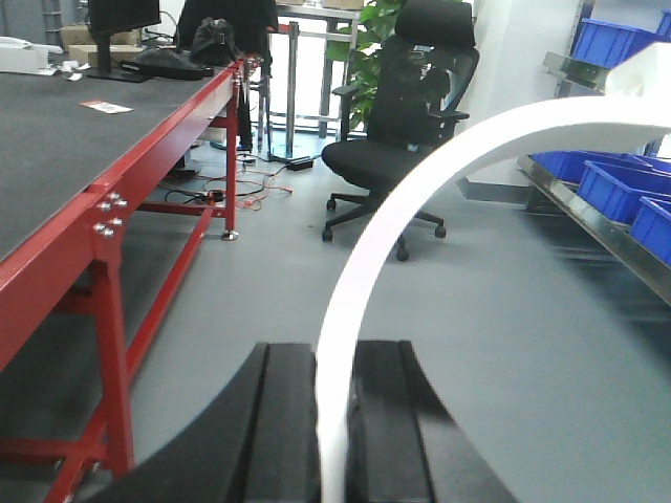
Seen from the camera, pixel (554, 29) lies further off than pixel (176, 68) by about 0.8 m.
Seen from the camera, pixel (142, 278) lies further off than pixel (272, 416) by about 1.9 m.
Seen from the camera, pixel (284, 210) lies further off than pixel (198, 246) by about 0.4 m.
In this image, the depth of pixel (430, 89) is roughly 2.5 m.
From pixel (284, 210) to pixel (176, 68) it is 1.1 m.
